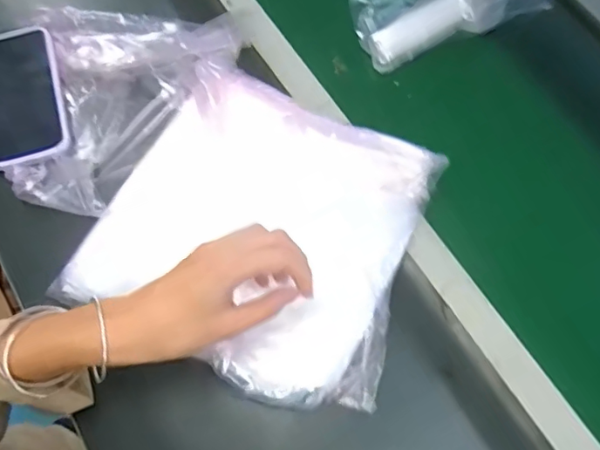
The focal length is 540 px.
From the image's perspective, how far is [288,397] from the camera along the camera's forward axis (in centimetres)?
41.5

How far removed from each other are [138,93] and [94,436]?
31.5cm

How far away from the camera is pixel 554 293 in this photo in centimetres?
52.6

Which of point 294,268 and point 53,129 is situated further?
point 53,129

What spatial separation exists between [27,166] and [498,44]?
485mm

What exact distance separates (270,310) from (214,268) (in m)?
0.054

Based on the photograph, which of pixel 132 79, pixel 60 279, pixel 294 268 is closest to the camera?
pixel 294 268

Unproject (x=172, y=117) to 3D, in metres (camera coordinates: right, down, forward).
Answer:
(-0.121, -0.102, 0.520)

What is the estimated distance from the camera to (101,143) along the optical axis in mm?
522

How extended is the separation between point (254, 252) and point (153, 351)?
3.63 inches

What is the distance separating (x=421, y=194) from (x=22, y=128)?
0.370 meters

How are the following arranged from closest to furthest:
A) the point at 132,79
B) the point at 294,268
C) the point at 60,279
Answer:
the point at 294,268 → the point at 60,279 → the point at 132,79

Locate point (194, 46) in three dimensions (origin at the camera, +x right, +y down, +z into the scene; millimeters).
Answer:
(-94, -161, 492)

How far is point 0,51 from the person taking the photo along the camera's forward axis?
1.832ft

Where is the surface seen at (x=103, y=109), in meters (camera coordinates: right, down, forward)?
(-0.188, -0.111, 0.526)

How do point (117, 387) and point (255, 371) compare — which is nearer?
point (255, 371)

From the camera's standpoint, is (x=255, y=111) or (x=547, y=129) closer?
(x=255, y=111)

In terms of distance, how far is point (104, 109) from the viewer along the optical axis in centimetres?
52.6

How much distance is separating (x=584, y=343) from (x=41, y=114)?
55.7 centimetres

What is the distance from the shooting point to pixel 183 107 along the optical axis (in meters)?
0.514

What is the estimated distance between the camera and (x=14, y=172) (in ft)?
1.663

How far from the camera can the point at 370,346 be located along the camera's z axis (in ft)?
1.400

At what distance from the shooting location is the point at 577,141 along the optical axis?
0.534m
